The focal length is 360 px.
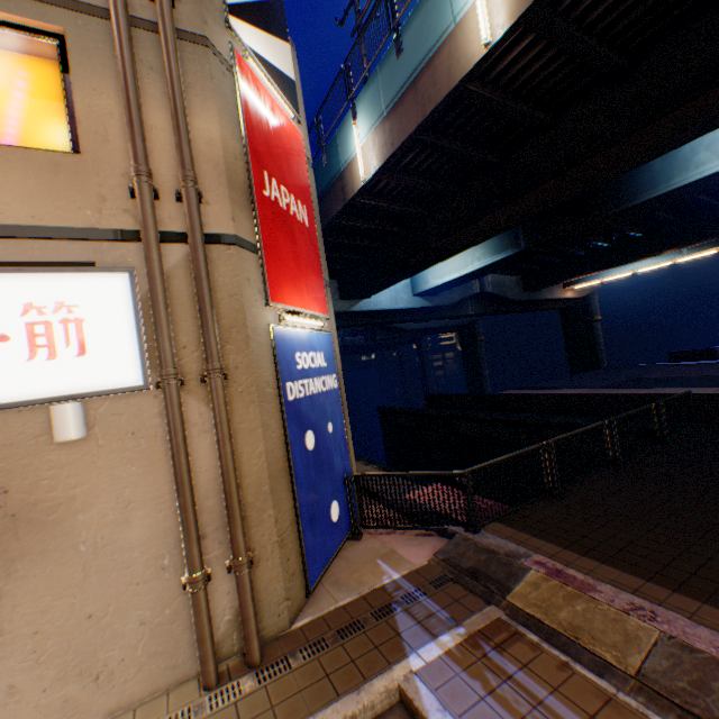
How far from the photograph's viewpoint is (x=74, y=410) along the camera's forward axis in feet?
13.0

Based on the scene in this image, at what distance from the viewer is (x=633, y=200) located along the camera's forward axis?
12.7m

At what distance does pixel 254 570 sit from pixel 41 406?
3.40 m

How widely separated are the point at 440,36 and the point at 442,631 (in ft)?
36.9

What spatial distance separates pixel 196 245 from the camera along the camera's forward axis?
4.71m

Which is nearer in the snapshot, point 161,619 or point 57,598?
point 57,598

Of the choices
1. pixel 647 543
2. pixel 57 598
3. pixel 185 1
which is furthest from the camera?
pixel 647 543

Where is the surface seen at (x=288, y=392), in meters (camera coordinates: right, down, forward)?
(-1.20, 0.56, 6.03)

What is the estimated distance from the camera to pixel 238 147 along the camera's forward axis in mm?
5781

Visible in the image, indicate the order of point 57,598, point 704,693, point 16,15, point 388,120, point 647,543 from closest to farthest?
point 704,693
point 57,598
point 16,15
point 647,543
point 388,120

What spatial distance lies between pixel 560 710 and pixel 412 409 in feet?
69.3

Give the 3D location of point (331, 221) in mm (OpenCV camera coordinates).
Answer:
(-1069, -5344, 13961)

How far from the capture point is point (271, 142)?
6789 millimetres

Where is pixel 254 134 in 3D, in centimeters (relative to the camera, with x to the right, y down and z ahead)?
(-181, -389, 621)

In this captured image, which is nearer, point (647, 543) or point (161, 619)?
point (161, 619)

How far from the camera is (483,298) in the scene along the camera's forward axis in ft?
95.1

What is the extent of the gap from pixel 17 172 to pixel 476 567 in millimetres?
8287

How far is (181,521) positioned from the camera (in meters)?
4.42

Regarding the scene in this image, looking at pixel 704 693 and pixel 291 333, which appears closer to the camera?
pixel 704 693

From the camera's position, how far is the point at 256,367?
5.36 meters

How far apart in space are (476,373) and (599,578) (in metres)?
45.2

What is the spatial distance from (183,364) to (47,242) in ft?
6.80

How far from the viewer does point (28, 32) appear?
447cm
